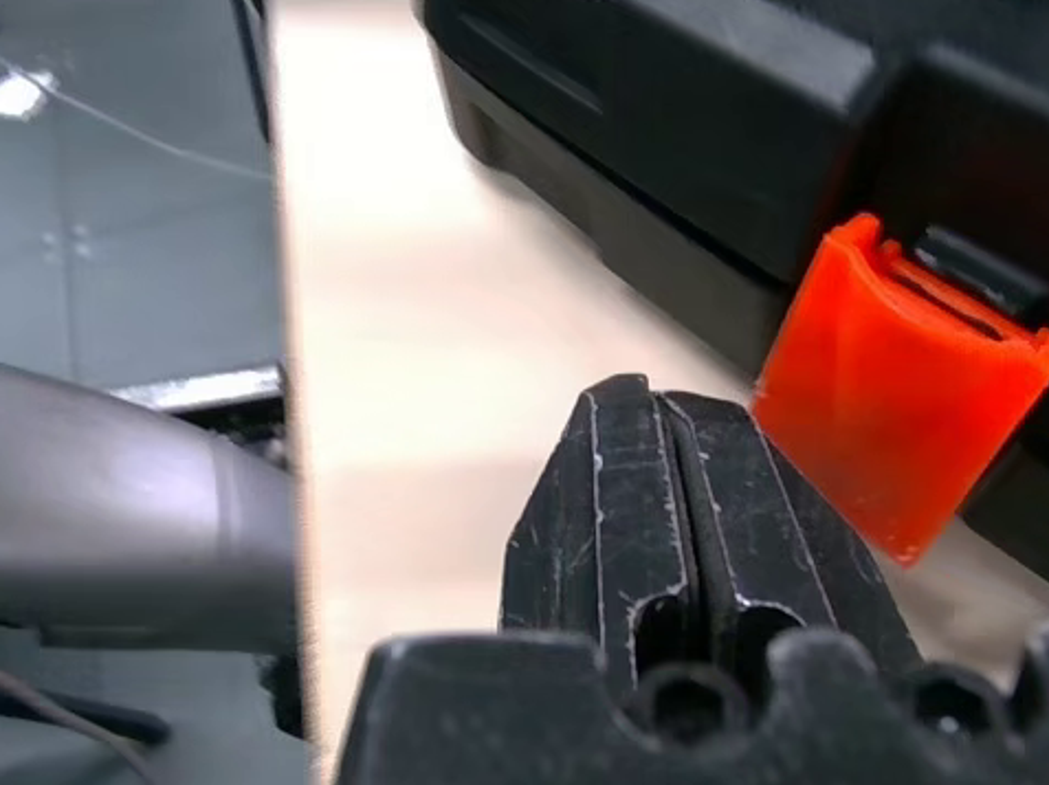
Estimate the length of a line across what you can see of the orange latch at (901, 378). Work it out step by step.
True span ≈ 2.9 cm
Endpoints: (794, 294), (998, 455)
Apparent span = sqrt((998 - 794)^2 + (455 - 294)^2) = 260 px
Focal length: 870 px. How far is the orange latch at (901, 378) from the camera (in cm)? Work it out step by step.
Distance = focal length * true span / apparent span = 870 * 2.9 / 260 = 9.7 cm
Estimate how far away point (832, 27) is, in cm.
10.9
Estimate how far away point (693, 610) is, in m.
0.064
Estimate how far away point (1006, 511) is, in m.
0.119
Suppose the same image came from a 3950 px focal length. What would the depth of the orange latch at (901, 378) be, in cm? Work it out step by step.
Distance = focal length * true span / apparent span = 3950 * 2.9 / 260 = 44.1 cm
